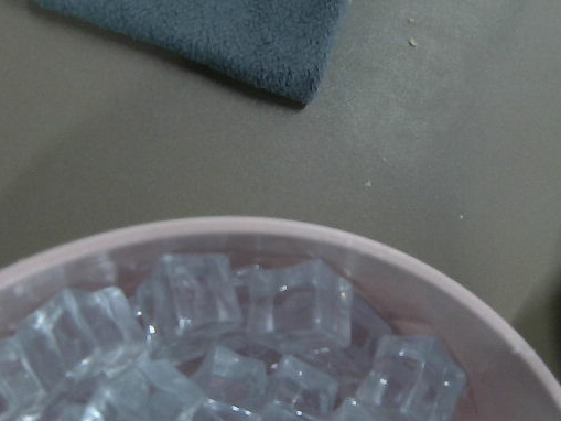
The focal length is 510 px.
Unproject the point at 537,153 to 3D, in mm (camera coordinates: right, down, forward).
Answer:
(124, -27, 240)

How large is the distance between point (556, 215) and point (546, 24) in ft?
0.311

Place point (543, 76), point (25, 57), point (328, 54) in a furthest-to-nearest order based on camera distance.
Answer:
1. point (543, 76)
2. point (328, 54)
3. point (25, 57)

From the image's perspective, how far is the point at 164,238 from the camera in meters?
0.179

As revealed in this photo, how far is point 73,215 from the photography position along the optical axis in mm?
200

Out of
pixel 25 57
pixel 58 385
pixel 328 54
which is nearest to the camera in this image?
pixel 58 385

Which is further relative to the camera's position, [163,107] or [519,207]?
[519,207]

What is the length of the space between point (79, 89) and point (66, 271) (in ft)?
0.264

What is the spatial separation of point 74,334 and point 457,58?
197 mm

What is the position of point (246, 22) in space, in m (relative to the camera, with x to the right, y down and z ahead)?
(-0.014, -0.075, 0.203)

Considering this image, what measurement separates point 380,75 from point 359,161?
1.60 inches

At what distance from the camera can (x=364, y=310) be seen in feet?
0.575

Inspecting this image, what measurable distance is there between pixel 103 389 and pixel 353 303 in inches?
3.17

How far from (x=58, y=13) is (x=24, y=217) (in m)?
0.081

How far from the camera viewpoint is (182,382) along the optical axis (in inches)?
5.93

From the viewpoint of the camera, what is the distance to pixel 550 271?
23.8 centimetres

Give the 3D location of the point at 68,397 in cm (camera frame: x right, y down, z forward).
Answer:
(-5.7, 5.1, 14.2)

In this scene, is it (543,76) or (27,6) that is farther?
(543,76)

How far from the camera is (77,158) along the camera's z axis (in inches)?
7.90

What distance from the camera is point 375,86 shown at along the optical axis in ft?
0.738

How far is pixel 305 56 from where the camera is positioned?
0.203 metres

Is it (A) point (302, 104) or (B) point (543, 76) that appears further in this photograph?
(B) point (543, 76)

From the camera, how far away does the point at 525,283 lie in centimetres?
23.5
